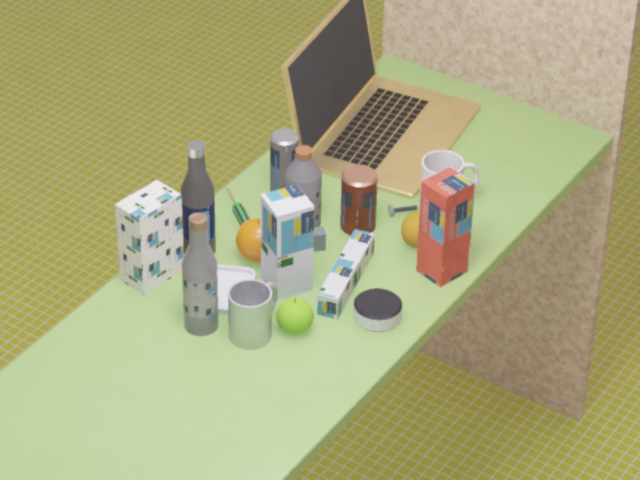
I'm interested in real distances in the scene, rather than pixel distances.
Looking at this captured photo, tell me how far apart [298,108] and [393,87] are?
32.9cm

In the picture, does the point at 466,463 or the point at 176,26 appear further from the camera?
the point at 176,26

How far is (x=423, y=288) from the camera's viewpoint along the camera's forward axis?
3.287m

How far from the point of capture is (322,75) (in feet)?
11.775

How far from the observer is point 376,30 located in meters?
5.440

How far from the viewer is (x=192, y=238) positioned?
3.068m

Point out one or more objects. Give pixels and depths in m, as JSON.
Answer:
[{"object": "can", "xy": [377, 310], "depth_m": 3.183}]

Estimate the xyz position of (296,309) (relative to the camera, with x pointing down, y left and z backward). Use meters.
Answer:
(0.118, 0.040, -3.147)

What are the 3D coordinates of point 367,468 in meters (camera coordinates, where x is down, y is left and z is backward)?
(0.494, -0.103, -4.011)

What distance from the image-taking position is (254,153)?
16.198 ft

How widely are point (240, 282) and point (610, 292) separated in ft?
5.225

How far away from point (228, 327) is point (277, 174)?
401 mm

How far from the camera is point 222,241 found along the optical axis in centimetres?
338.5

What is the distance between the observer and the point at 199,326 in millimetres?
3162

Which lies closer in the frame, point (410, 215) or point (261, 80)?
point (410, 215)

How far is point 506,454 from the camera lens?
4.052 m

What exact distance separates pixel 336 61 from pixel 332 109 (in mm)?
94

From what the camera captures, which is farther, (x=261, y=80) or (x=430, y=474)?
(x=261, y=80)
